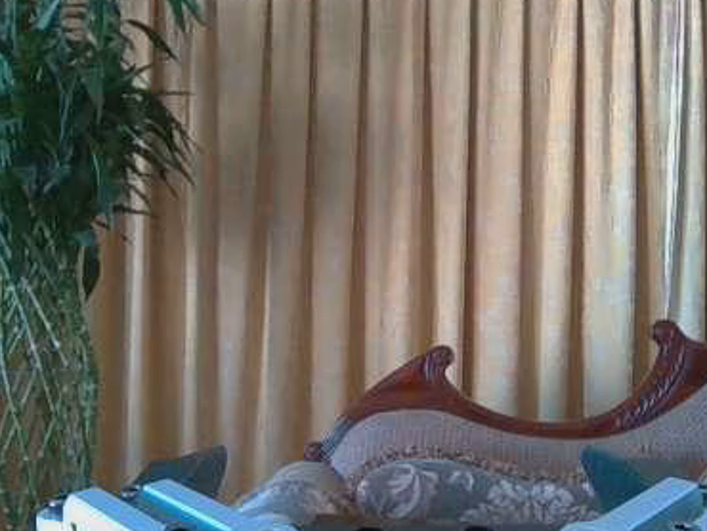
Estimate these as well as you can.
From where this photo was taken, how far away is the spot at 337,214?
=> Estimated at 251 centimetres.
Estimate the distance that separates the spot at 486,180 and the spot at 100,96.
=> Best guess: 124 centimetres.
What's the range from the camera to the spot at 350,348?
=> Looks like 249 centimetres.
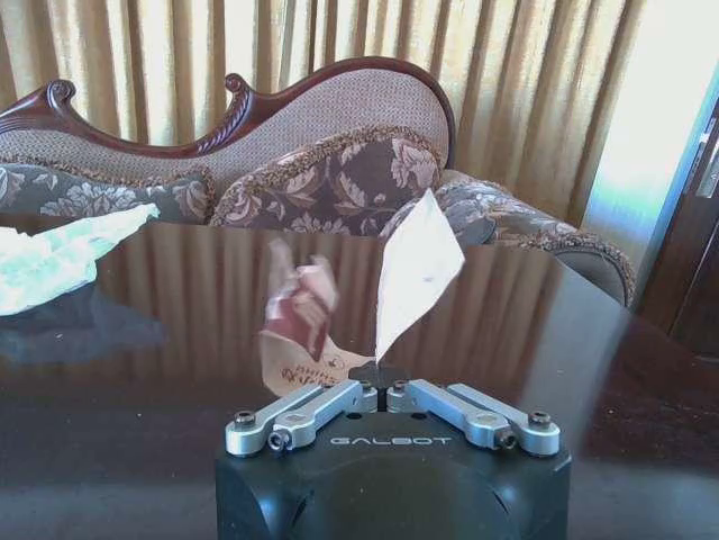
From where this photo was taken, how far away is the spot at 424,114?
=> Estimated at 154 centimetres.
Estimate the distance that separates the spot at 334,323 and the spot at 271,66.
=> Best guess: 193 centimetres.
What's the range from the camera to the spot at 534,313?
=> Looks like 37 centimetres.
